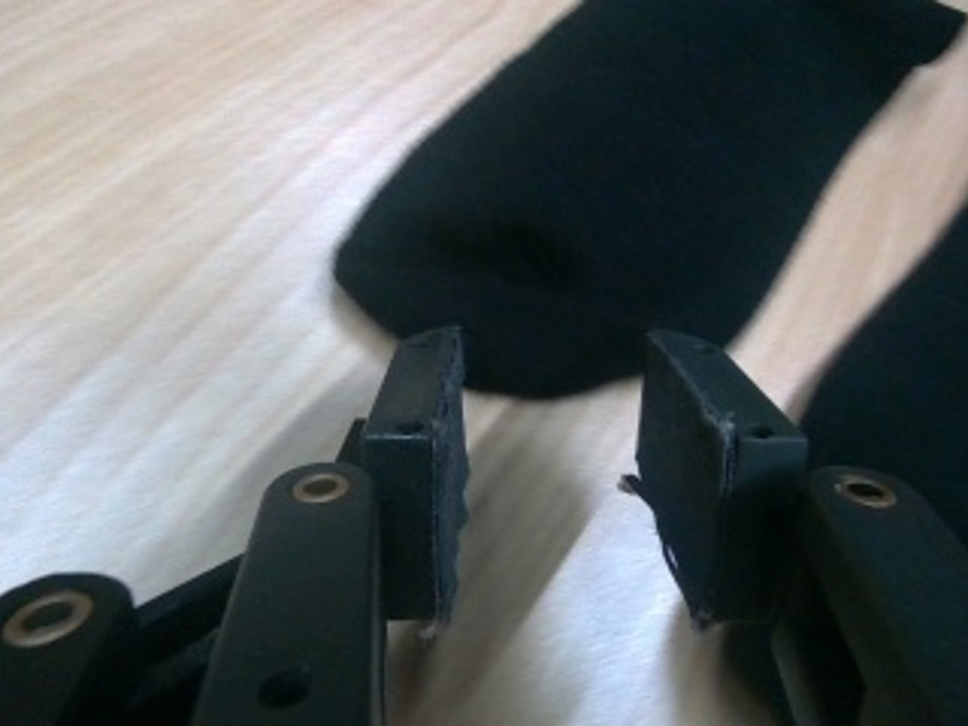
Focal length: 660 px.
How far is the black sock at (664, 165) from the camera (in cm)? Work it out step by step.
Physical span ≈ 7.8 cm
Edges: (517, 59), (784, 253)
Span in the image = sqrt((784 - 517)^2 + (253 - 59)^2) = 330 px
Depth = focal length * physical span / span in the image = 660 * 7.8 / 330 = 15.6 cm
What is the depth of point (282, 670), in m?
0.049
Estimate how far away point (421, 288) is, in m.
0.127
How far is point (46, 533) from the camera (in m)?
0.097
